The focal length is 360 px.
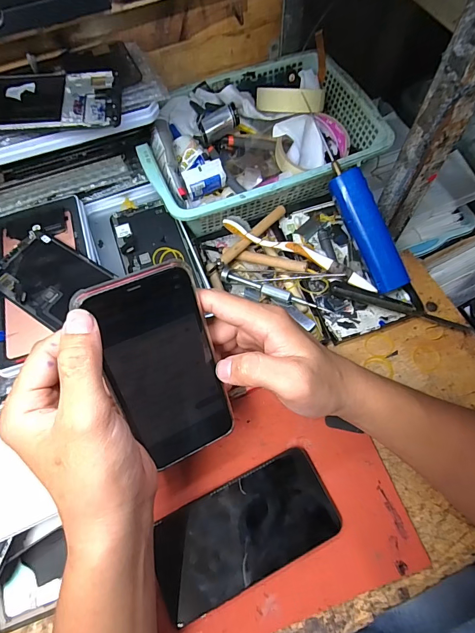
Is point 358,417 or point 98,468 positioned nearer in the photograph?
point 98,468

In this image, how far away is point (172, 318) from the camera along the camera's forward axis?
0.798ft

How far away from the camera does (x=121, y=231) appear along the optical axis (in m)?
0.405

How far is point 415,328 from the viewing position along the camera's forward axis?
383mm

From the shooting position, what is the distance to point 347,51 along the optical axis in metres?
0.640

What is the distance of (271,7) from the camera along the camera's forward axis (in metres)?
0.403

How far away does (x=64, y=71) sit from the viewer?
1.139 feet

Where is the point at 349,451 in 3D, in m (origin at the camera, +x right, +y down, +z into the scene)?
(0.103, 0.124, 0.333)

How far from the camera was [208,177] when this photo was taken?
40.6 centimetres

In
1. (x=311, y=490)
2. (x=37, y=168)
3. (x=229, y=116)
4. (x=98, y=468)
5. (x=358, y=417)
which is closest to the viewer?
(x=98, y=468)

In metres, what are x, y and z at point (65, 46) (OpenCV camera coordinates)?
(-0.167, -0.263, 0.351)

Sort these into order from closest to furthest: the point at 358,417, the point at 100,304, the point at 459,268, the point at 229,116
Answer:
the point at 100,304
the point at 358,417
the point at 229,116
the point at 459,268

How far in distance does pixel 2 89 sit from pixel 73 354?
293 mm

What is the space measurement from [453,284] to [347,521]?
345 millimetres

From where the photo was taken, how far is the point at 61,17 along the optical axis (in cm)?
28.5

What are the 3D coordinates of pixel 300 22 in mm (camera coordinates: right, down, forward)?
(75, -348, 427)

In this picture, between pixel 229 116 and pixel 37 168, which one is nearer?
pixel 37 168

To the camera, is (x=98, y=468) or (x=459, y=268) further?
(x=459, y=268)

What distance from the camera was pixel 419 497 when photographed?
31.9 cm

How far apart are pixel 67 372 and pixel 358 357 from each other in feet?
0.934

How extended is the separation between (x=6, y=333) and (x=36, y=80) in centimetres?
23.6

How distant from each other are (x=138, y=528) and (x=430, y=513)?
0.821ft

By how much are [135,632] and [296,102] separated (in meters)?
0.498
